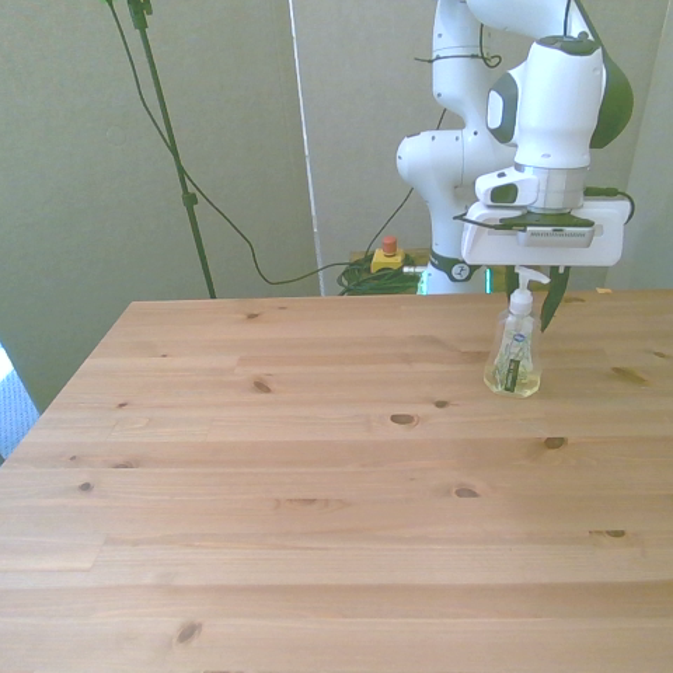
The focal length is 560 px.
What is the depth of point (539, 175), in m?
0.629
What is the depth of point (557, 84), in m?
0.584
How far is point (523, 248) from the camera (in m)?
0.690
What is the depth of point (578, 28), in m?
0.728
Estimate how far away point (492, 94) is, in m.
0.682
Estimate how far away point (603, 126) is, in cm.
68.8
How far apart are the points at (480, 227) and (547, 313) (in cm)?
15.4
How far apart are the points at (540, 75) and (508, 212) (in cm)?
14.9
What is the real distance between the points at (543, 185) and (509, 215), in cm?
5.1
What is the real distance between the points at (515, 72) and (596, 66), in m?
0.108
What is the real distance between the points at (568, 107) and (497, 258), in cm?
18.9
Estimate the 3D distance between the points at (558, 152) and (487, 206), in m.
0.098
